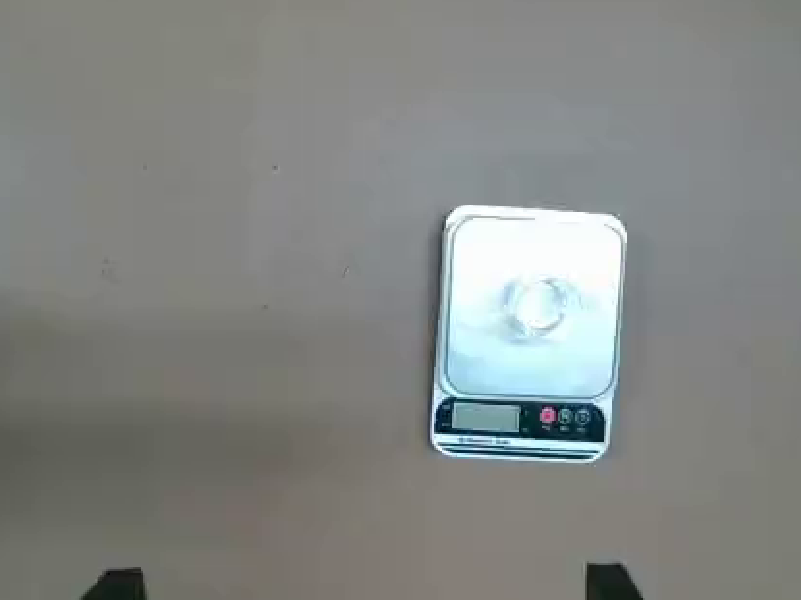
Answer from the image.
What translation, sideways and vertical only, points the jaws at the scale @ x=533, y=276, in cm?
10.0 right; 2.9 up
Forward distance along the gripper's axis, fingertips to the scale @ x=533, y=276, in cm? Number only.
43.4
